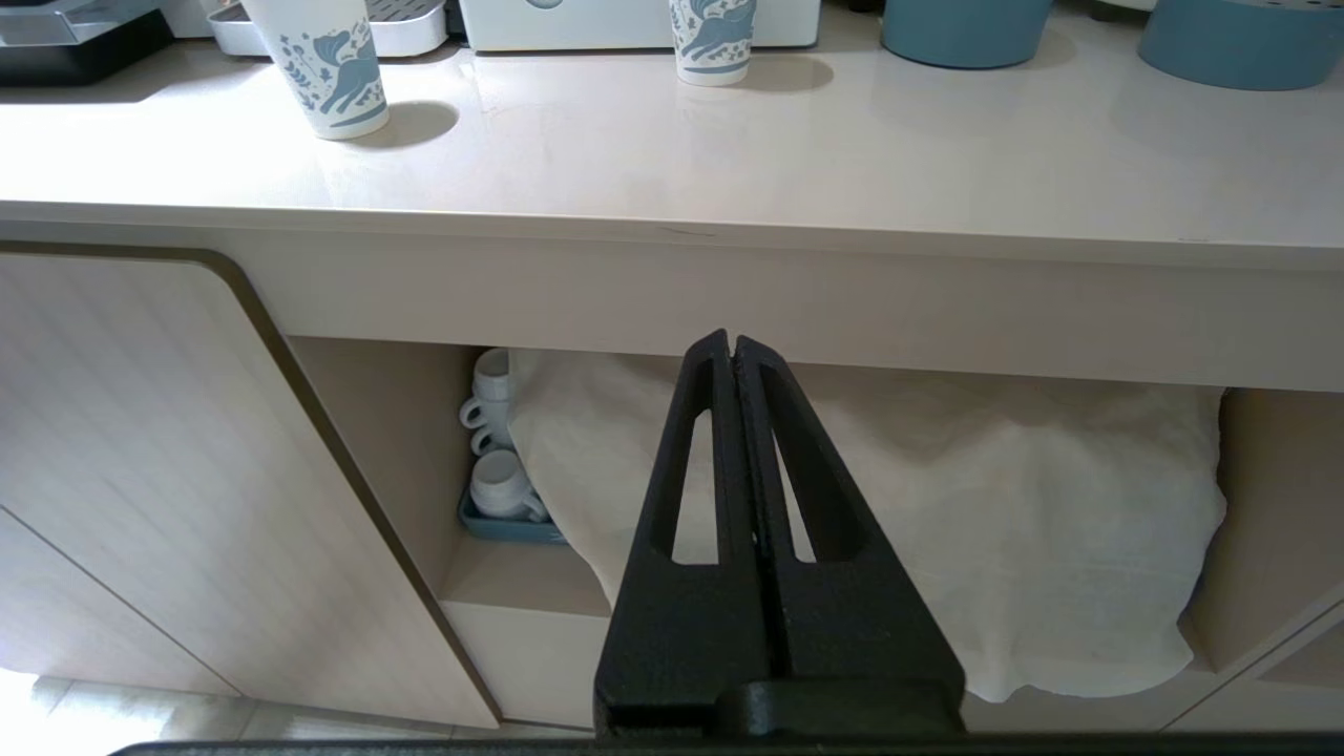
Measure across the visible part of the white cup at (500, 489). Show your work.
Actual size ≈ 8.0 cm
Endpoints: (483, 455), (516, 519)
Apparent size = √((516 - 483)² + (519 - 455)²) = 72 px
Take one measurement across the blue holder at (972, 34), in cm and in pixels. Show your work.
Actual size ≈ 11.2 cm
Endpoints: (883, 34), (1042, 34)
Apparent size = 1042 - 883 = 159 px
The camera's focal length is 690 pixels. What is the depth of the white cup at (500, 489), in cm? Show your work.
Distance = focal length · actual size / apparent size = 690 · 8.0 / 72 = 76.7 cm
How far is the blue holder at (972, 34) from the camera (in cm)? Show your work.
Distance = focal length · actual size / apparent size = 690 · 11.2 / 159 = 48.6 cm
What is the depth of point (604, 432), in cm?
69.9
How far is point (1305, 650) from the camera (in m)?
0.679
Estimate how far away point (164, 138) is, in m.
0.465
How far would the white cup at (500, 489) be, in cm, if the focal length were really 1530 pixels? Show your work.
Distance = focal length · actual size / apparent size = 1530 · 8.0 / 72 = 170.0 cm
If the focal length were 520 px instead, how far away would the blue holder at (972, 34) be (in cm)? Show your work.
Distance = focal length · actual size / apparent size = 520 · 11.2 / 159 = 36.6 cm
